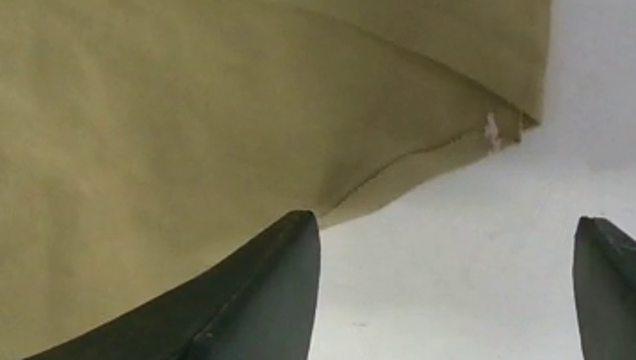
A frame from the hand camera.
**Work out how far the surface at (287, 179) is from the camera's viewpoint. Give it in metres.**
In this image, the depth of the surface at (287, 179) is roughly 0.159 metres.

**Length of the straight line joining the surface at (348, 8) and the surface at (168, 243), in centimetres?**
The 3D distance between the surface at (348, 8) and the surface at (168, 243) comes to 6.4 centimetres.

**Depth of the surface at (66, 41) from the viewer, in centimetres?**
From the lens, the surface at (66, 41) is about 13.6 centimetres away.

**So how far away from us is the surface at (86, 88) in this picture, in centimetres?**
From the lens, the surface at (86, 88) is about 14.1 centimetres away.

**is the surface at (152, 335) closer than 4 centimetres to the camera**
No.

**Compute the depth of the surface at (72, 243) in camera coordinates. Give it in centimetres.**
The surface at (72, 243) lies at roughly 16.3 centimetres from the camera.

